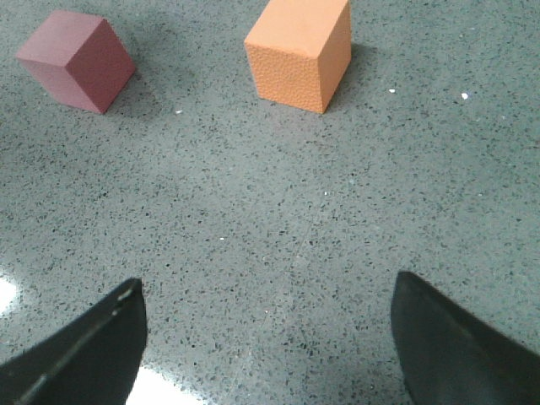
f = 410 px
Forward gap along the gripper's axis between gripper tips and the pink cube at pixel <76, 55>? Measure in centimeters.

25.6

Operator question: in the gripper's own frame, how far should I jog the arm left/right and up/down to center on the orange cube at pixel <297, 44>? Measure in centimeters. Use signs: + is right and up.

[1.7, 6.6]

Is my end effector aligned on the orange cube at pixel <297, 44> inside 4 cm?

nope

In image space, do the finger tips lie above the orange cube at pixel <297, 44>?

nope

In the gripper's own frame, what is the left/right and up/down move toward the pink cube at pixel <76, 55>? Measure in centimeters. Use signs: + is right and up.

[-15.9, 5.6]

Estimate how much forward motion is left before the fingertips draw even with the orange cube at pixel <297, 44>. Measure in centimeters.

21.5

